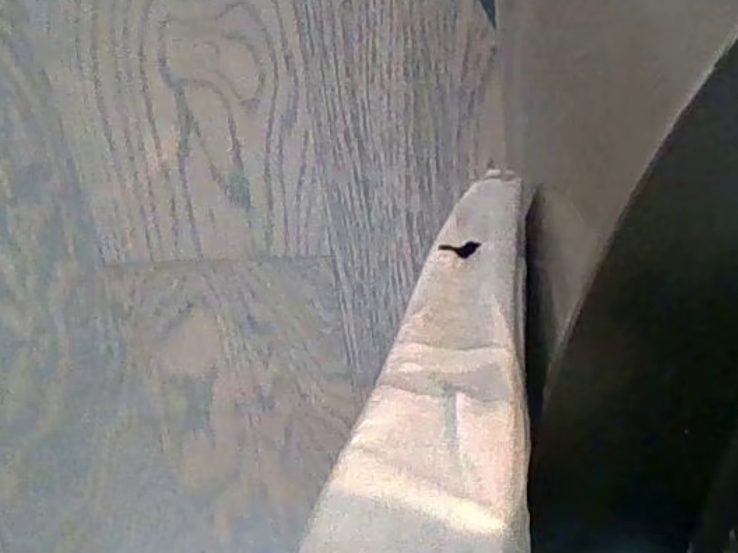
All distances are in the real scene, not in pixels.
Quick check: how far is pixel (257, 404) from pixel (250, 286)? Use a full sentence. The estimated distance from pixel (250, 286) to pixel (257, 404) is 93 millimetres.
Which one is farther, camera-wise: pixel (17, 529) or pixel (42, 275)? Use a full sentence. From the camera's viewpoint, the farther of pixel (17, 529) and pixel (42, 275) is pixel (17, 529).
If you measured straight from pixel (17, 529) to pixel (291, 527) with a ruler, what would you get? Use a full sentence. From pixel (17, 529) to pixel (291, 527) it is 192 millimetres.
